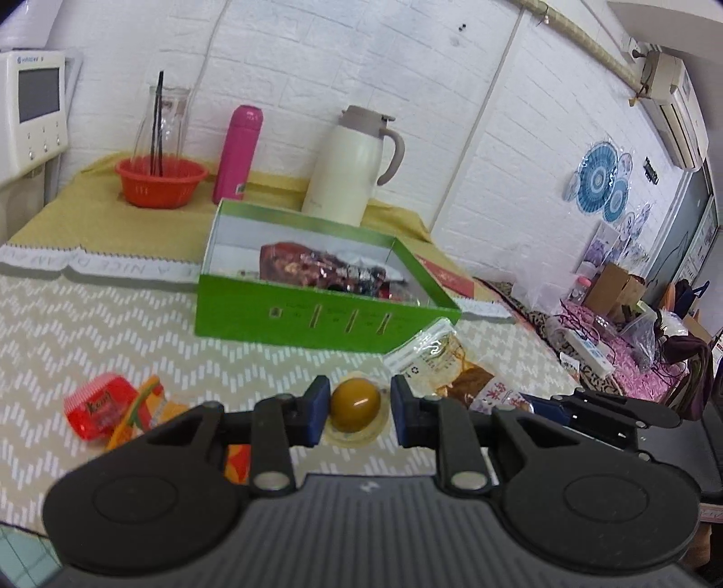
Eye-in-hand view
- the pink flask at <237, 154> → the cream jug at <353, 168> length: 222mm.
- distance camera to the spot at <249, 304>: 279mm.
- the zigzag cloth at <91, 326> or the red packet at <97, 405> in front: The red packet.
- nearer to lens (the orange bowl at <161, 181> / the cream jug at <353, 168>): The orange bowl.
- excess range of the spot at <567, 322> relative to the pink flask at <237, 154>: 477mm.
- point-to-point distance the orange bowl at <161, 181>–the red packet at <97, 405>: 391mm.
